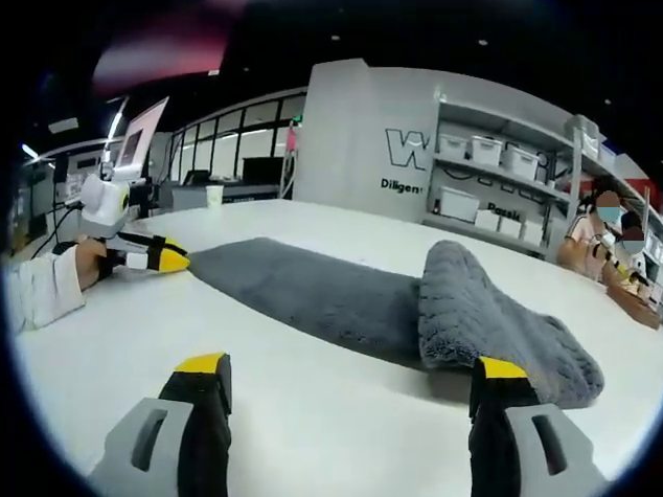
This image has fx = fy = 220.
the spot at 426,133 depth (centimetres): 217.1
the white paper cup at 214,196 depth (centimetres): 72.9
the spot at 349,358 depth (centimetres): 16.6
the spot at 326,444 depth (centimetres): 9.0
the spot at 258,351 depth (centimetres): 16.1
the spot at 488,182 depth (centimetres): 196.1
